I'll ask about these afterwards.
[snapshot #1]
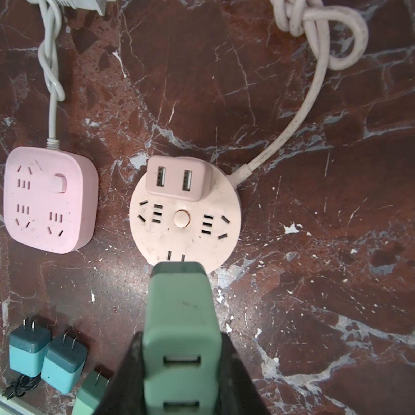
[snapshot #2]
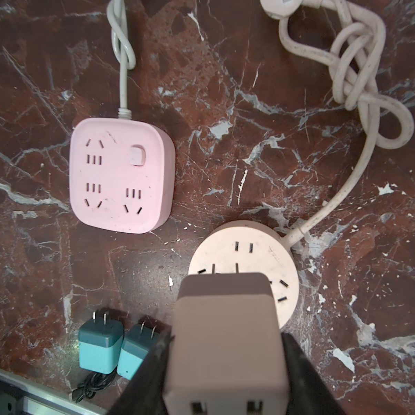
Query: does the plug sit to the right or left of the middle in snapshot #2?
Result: left
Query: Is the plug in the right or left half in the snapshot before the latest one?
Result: left
